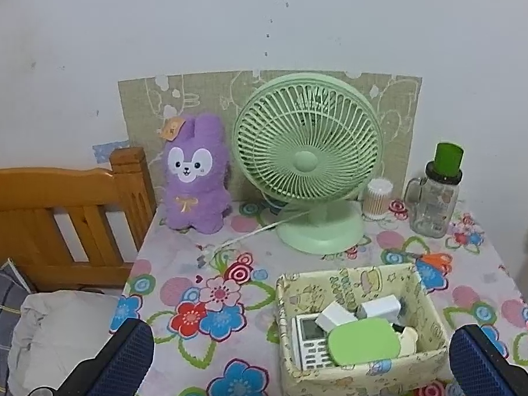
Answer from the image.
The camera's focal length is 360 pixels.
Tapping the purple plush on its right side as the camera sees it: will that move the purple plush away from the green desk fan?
yes
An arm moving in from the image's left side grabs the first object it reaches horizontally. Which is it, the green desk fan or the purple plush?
the purple plush
